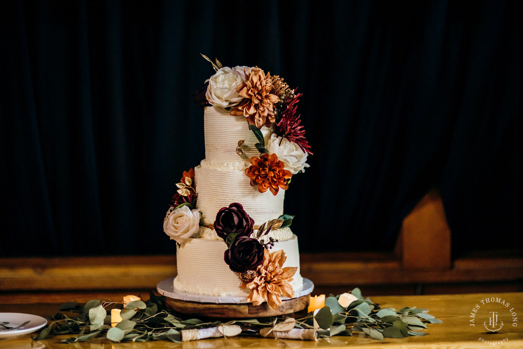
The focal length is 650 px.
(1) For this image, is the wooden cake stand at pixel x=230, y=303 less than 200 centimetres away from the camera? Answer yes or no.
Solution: Yes
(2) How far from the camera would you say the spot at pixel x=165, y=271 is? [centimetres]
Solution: It's roughly 175.7 centimetres from the lens.
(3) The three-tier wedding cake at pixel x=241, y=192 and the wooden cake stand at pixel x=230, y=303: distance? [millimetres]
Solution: I get 230 millimetres.
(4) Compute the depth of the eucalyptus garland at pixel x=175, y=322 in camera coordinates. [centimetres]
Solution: 134.6 centimetres or so.
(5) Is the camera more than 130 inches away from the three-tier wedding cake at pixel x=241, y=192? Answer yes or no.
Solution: No
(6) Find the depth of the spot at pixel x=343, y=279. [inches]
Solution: I'd estimate 70.6 inches.
